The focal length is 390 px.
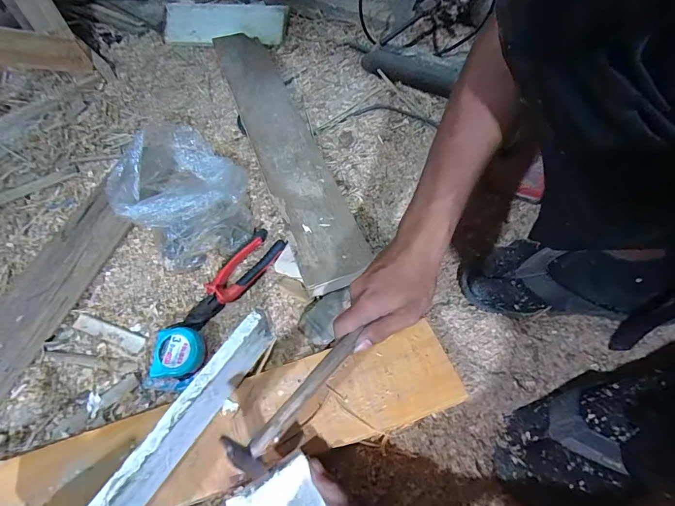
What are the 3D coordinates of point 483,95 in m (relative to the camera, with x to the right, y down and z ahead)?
(0.136, -0.147, 0.360)

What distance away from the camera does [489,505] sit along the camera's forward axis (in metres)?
0.414

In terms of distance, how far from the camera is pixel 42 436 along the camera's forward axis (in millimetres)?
454

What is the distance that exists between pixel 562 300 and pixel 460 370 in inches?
6.21

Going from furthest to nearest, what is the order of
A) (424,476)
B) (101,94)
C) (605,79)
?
(101,94)
(424,476)
(605,79)

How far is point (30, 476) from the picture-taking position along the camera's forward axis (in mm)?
402

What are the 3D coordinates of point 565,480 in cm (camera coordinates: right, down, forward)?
(23.9, 23.9, 40.5)

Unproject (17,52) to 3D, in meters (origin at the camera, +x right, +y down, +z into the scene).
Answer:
(-0.534, -0.335, 0.646)

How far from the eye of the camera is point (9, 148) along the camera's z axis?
0.663 metres

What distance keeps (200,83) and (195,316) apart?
0.517 m

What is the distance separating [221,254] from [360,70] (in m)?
0.435

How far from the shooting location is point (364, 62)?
70.8cm

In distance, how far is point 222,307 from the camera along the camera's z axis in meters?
0.508

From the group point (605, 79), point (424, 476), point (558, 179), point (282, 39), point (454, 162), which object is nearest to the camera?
point (605, 79)

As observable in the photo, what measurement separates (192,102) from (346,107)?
306 mm

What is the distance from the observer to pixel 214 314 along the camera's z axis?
0.504 m

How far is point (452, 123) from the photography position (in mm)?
379

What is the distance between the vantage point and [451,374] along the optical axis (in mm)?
431

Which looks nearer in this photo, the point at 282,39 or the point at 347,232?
the point at 347,232

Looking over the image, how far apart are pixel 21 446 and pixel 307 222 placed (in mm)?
429

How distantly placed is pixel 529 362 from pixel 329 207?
32.9cm

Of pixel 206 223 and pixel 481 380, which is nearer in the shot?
pixel 481 380

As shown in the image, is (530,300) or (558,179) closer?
(558,179)
